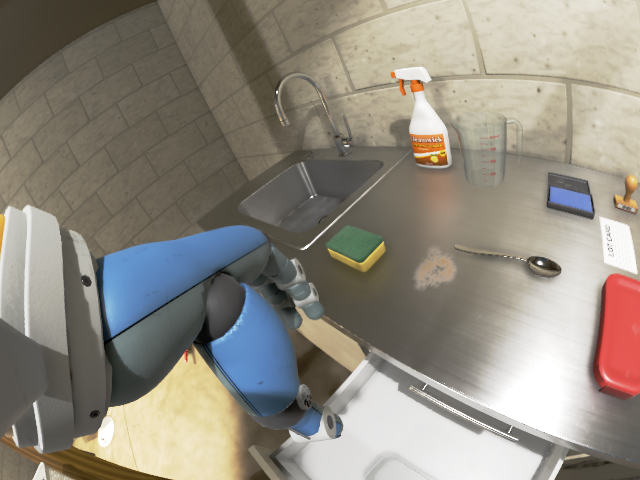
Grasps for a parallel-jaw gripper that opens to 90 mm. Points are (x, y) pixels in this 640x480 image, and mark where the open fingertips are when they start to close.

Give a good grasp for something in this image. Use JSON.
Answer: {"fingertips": [[518, 275], [519, 253]]}

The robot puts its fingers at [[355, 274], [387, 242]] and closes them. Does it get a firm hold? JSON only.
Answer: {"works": true}

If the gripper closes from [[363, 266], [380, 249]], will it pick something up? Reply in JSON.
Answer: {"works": false, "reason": "too_narrow"}

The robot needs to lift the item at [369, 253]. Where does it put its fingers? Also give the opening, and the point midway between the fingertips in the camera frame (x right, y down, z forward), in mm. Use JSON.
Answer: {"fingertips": [[344, 268], [386, 243]], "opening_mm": 90, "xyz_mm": [82, 29, 435]}

